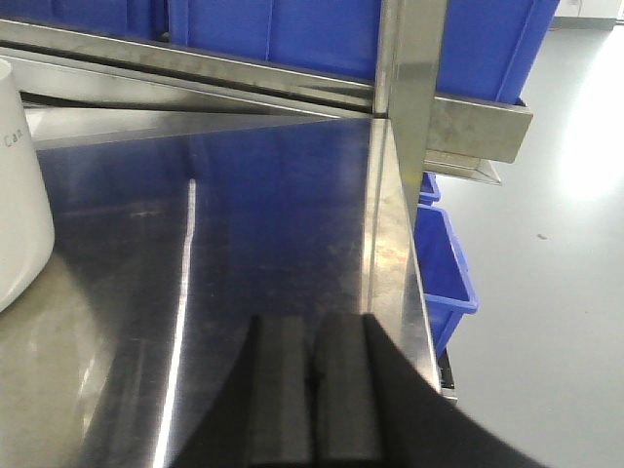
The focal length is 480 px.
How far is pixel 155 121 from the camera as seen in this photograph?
0.536m

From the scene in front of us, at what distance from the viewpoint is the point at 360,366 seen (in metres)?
0.093

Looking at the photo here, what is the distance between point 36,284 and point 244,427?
269mm

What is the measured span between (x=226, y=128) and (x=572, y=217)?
190.9 centimetres

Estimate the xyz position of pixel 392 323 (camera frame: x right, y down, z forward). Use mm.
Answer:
(45, 59, 271)

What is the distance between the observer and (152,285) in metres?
0.294

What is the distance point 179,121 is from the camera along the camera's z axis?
1.763ft

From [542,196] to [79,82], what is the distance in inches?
81.25

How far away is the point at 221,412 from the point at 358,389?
2.5cm

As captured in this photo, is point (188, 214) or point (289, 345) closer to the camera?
point (289, 345)

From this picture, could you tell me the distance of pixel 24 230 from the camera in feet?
0.907

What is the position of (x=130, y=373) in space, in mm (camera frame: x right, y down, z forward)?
(-88, 75, 236)

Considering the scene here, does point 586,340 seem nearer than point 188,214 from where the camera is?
No

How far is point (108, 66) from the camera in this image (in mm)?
561

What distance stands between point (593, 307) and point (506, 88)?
4.204 ft

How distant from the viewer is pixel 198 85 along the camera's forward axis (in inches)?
22.05

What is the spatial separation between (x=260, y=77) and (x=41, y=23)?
26.2cm

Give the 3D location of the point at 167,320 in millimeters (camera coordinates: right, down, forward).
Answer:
(-80, 56, 267)

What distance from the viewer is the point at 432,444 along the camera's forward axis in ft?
0.221

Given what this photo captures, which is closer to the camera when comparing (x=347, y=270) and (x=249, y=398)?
(x=249, y=398)

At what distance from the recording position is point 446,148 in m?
0.623

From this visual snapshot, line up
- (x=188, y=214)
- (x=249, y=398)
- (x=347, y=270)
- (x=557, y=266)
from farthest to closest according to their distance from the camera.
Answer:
(x=557, y=266)
(x=188, y=214)
(x=347, y=270)
(x=249, y=398)

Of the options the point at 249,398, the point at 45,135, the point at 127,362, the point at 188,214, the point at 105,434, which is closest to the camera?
the point at 249,398
